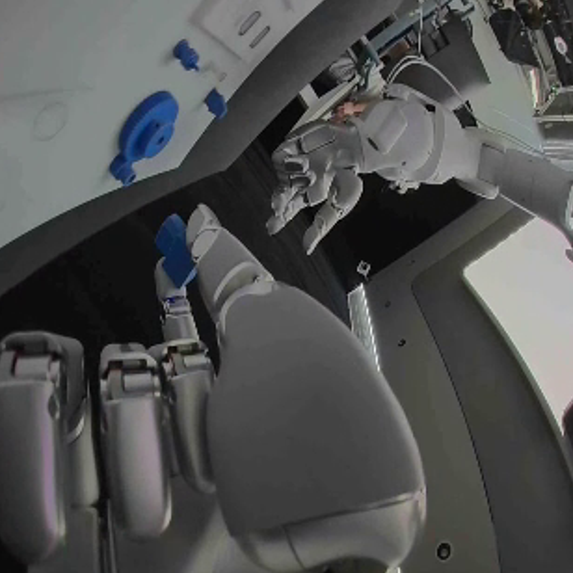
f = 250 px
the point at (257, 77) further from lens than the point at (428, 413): no
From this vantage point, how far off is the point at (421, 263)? 2.89 m
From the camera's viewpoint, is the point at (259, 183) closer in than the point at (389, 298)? yes
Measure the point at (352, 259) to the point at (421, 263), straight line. 0.93 m
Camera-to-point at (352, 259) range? 3.45 m
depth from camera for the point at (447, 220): 3.03 m
